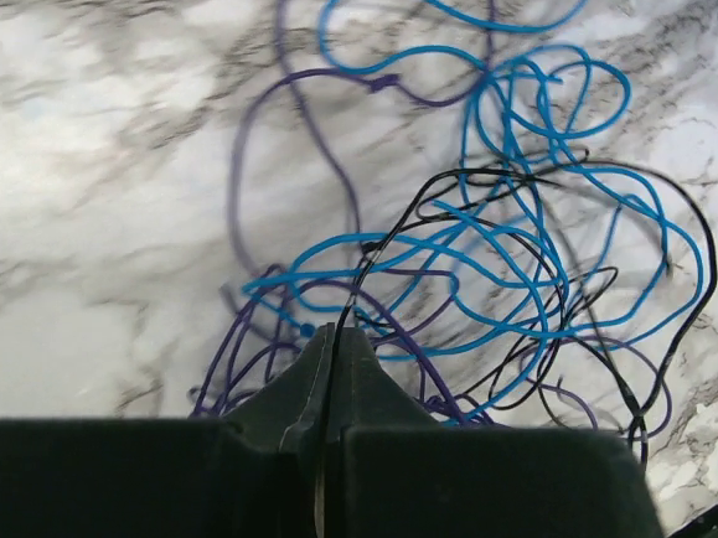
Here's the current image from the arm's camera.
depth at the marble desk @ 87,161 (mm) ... 147
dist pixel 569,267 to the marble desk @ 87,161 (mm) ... 184
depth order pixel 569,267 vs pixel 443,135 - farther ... pixel 569,267
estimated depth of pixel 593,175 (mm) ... 198
